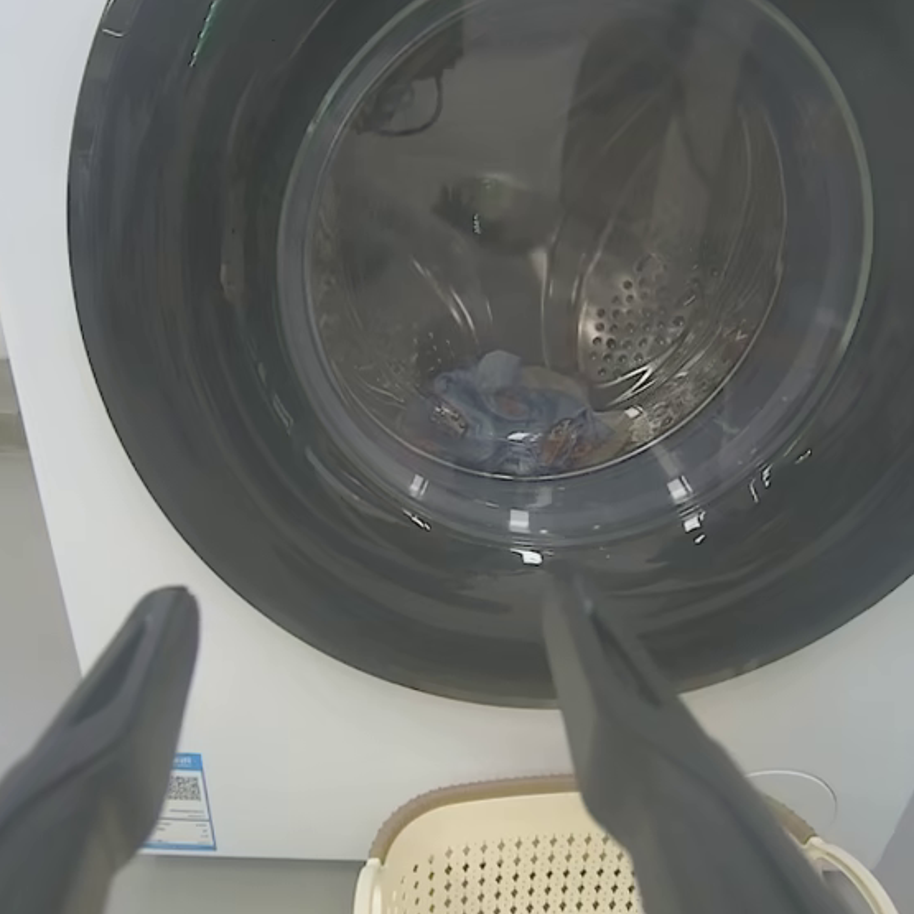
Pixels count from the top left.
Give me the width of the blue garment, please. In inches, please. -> 2.5 in
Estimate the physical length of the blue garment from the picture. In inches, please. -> 4.3 in
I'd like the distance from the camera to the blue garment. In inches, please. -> 19.7 in
